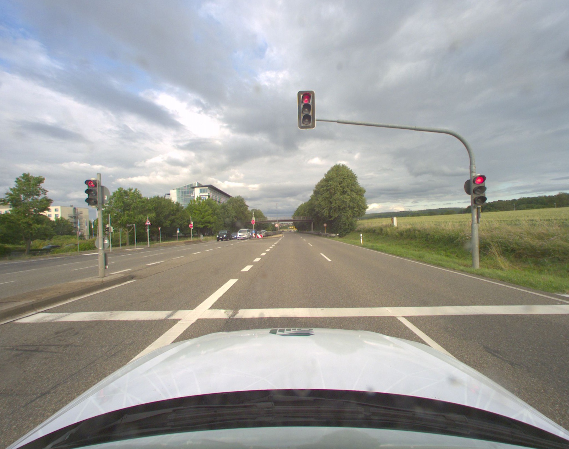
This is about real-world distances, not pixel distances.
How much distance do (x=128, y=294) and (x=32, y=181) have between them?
2010 inches

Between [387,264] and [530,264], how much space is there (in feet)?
18.1

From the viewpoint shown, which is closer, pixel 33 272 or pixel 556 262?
pixel 556 262

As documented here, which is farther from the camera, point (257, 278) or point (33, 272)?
point (33, 272)

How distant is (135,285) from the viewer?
775 centimetres

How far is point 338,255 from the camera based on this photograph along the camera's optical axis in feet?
49.7

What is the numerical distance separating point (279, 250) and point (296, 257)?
4.87 meters

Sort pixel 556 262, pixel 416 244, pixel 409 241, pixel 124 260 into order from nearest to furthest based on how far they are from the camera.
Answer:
pixel 556 262, pixel 124 260, pixel 416 244, pixel 409 241

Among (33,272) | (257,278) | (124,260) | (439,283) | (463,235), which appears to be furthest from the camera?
(124,260)

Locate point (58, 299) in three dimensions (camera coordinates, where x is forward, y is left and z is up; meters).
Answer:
(6.05, 5.07, -1.67)

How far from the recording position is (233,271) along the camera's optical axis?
10.1 metres

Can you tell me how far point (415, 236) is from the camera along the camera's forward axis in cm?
2209

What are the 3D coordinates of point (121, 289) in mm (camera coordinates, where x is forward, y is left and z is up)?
(7176, 4356, -1736)

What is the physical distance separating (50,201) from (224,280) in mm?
54258

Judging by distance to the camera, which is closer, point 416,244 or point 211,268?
point 211,268

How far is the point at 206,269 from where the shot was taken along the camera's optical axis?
1053 cm

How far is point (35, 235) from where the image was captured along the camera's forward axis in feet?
138

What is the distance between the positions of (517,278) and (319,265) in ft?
20.6

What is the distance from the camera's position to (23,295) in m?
6.44

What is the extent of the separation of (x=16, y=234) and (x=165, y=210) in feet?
74.9

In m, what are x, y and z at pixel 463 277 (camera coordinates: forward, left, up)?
(7.88, -5.36, -1.55)

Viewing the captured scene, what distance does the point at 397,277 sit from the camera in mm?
7989

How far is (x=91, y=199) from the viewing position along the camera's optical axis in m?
8.20
